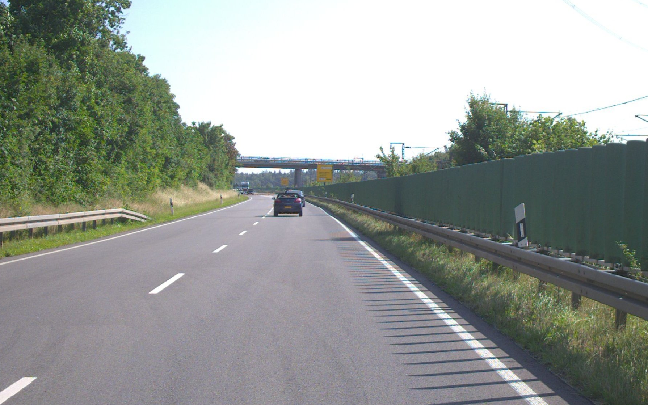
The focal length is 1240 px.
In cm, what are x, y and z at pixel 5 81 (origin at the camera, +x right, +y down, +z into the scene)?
(-1099, -414, 4285)

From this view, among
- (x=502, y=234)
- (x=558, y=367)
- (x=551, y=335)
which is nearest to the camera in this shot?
(x=558, y=367)

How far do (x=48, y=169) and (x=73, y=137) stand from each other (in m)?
3.16

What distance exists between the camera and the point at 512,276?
62.3 ft

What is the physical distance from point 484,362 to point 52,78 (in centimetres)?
3541

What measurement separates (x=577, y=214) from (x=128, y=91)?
5618cm

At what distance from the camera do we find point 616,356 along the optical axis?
35.8ft

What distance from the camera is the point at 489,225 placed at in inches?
851

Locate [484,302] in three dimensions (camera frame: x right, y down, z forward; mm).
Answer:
(2098, 1287, 16157)

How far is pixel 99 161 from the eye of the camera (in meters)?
58.8

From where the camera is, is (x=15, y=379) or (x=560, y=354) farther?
(x=560, y=354)

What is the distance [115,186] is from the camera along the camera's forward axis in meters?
60.5

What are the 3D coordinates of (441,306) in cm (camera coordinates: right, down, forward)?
(154, 135, 1631)

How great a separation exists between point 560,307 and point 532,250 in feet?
12.0

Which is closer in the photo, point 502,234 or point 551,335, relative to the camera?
point 551,335

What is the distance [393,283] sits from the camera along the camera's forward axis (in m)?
19.4

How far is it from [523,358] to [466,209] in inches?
557

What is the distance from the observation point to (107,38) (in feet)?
221

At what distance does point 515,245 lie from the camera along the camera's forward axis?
1776cm

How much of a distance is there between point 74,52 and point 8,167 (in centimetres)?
1624

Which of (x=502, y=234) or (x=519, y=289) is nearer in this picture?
(x=519, y=289)

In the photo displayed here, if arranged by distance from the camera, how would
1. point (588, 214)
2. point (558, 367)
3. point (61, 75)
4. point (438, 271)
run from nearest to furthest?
point (558, 367)
point (588, 214)
point (438, 271)
point (61, 75)

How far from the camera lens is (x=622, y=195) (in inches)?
487
